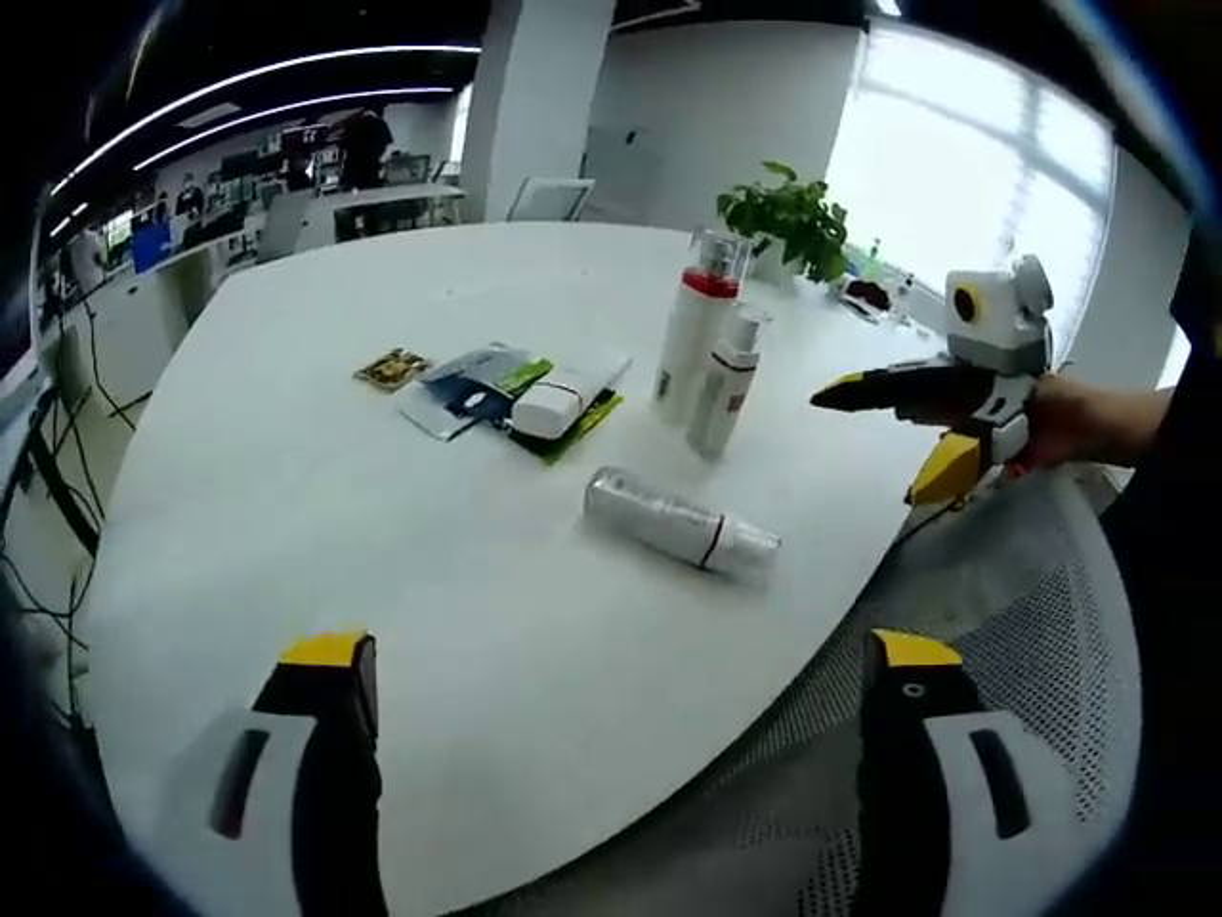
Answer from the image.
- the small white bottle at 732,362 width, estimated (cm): 3.4
